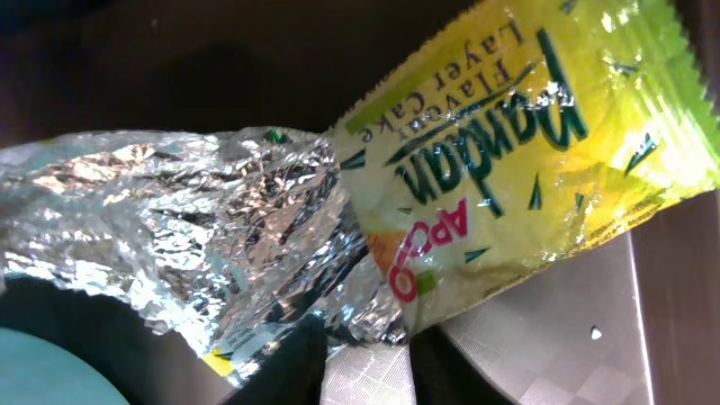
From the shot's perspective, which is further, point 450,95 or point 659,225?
point 659,225

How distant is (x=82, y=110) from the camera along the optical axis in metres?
0.093

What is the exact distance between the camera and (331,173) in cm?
7.7

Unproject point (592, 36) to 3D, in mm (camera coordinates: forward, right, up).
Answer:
(59, 37, 27)

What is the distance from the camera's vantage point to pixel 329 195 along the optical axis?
0.253 ft

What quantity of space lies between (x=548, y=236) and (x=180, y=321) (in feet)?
0.267

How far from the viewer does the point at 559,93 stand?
0.063 meters

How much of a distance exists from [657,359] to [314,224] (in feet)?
0.329

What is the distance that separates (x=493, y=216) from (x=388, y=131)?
26 mm

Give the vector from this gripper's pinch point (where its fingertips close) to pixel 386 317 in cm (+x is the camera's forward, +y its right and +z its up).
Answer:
(-1.6, 0.6, 0.9)

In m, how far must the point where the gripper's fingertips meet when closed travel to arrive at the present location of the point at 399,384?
0.024

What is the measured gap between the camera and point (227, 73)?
90 mm

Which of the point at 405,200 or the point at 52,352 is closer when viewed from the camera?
the point at 405,200

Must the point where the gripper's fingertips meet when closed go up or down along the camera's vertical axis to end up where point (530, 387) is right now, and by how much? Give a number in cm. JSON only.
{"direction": "down", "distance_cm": 1.9}

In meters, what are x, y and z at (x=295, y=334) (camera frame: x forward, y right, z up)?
(0.081, -0.015, -0.029)

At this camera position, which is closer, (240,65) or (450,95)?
(450,95)

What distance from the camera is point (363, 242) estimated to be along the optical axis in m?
0.078

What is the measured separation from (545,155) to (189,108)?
8.3cm

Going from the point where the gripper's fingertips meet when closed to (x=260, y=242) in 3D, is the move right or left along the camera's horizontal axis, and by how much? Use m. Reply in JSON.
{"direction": "left", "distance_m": 0.021}

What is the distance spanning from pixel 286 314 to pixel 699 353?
0.104 metres

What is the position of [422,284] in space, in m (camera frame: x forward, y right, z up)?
(0.077, 0.013, -0.017)

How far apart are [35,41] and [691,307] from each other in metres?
0.176

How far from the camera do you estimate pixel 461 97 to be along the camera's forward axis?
68mm

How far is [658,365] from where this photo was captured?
9.9cm

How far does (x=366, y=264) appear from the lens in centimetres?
7.9
